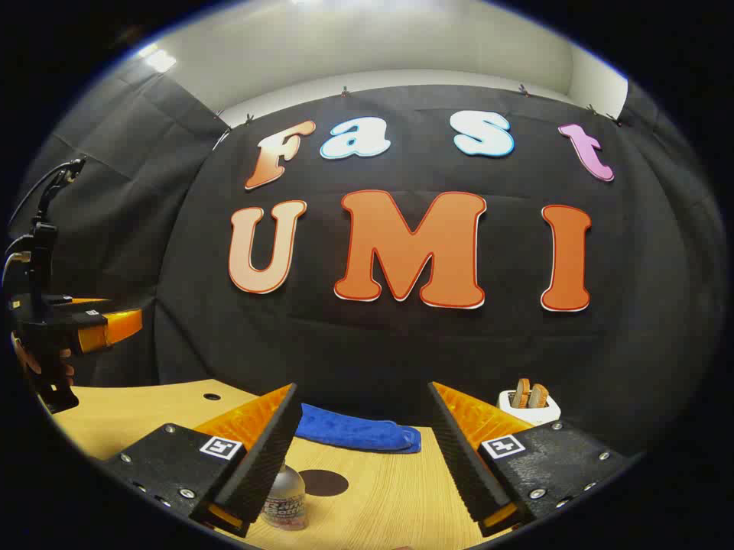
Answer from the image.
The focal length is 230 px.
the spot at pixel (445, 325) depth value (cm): 43
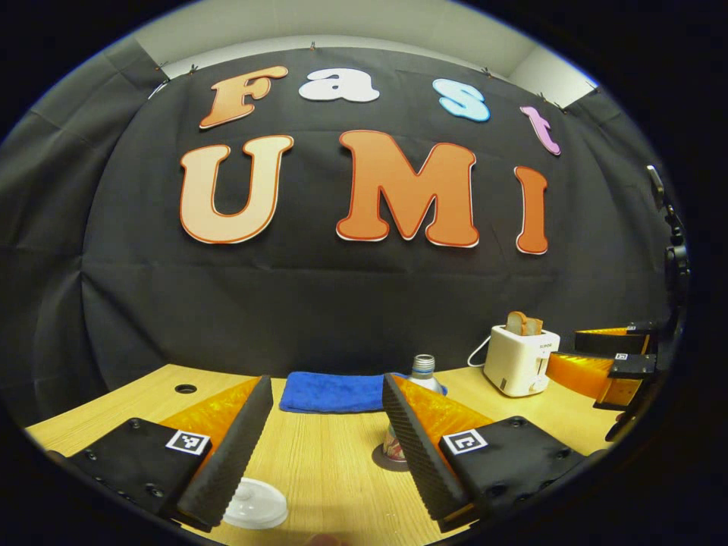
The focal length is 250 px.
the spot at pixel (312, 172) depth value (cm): 54
